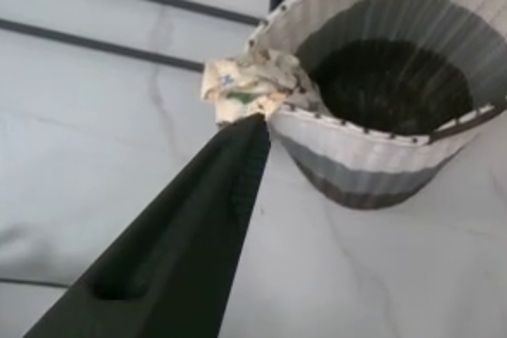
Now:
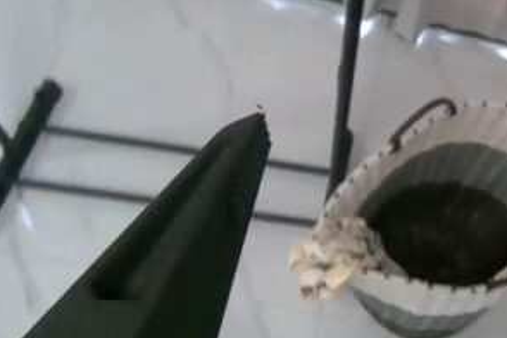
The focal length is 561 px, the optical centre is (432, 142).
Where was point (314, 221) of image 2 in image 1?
hidden
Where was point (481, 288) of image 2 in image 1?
[424, 139]
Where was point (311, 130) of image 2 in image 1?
out of view
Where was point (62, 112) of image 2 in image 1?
out of view
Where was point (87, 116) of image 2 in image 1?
out of view
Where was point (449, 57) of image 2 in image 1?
out of view
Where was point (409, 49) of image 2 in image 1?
out of view
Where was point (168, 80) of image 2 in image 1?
out of view
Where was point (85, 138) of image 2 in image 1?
out of view
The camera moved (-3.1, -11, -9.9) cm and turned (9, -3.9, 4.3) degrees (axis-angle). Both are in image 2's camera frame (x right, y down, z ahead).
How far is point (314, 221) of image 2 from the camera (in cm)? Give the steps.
Same point in image 1: hidden, so can't triangulate
Depth ≈ 130.7 cm
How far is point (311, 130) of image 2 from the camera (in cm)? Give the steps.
Same point in image 1: out of view, so can't triangulate
Depth ≈ 144.8 cm
